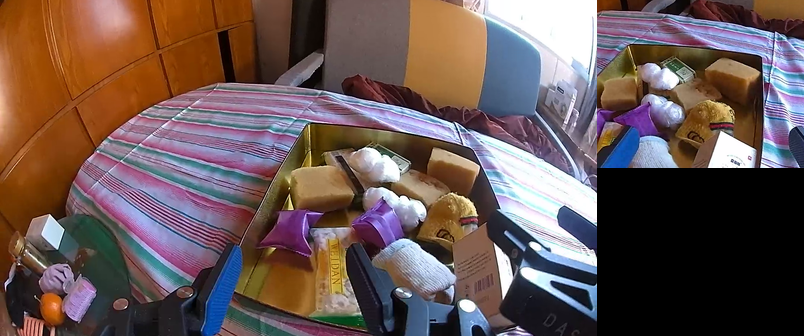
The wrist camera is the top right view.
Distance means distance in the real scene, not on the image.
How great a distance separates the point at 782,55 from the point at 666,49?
0.262m

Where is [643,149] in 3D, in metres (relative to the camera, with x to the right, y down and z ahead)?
(-0.066, 0.075, 0.189)

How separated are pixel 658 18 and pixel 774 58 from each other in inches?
15.04

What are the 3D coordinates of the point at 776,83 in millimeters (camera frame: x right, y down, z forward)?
(143, 0, 319)

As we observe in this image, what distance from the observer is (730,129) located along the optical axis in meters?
0.212

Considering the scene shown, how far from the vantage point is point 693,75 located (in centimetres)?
30.9

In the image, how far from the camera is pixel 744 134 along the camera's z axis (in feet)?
0.815

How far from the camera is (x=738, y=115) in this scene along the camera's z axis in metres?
0.269

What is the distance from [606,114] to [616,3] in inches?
41.89

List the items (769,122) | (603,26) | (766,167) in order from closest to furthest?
1. (766,167)
2. (769,122)
3. (603,26)

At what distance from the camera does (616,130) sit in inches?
9.01

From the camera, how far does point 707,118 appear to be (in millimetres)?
218

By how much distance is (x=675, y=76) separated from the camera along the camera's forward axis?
0.287 m

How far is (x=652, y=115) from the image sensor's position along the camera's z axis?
23.8 cm

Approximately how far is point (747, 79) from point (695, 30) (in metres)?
0.279

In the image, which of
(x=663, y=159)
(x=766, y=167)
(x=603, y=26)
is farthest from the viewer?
(x=603, y=26)

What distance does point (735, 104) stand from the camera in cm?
27.9

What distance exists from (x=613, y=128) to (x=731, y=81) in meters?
0.186

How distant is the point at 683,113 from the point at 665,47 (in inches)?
6.18

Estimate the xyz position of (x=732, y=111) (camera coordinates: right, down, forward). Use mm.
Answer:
(40, 36, 225)

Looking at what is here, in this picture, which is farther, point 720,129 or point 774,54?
point 774,54

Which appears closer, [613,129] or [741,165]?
[741,165]

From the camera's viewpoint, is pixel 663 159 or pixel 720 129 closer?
pixel 663 159
